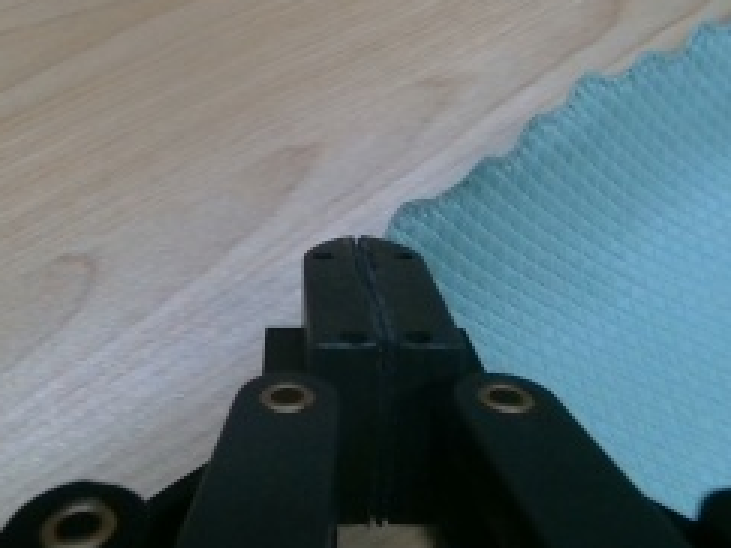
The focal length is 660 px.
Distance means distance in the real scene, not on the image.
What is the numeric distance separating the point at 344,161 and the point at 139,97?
0.048m

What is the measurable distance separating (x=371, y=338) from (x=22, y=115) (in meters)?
0.104

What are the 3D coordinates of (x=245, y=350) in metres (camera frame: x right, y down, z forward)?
(-0.023, 0.014, 0.120)

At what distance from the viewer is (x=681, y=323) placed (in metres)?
0.105

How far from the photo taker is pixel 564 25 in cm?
15.6

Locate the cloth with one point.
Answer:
[711, 230]

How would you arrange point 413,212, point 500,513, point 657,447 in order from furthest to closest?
point 413,212, point 657,447, point 500,513

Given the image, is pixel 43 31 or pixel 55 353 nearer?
pixel 55 353

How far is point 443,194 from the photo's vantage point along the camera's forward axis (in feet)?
0.409

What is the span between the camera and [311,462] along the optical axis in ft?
0.207

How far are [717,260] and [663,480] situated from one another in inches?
1.52

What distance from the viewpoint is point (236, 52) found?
0.482 feet

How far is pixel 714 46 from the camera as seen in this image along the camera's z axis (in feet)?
0.460

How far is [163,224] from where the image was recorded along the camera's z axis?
12.9cm

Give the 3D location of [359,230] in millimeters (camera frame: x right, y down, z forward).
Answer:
(-2, -9, 131)

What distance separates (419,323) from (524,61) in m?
0.091

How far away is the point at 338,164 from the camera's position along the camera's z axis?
0.137 meters

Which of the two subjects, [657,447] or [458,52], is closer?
[657,447]
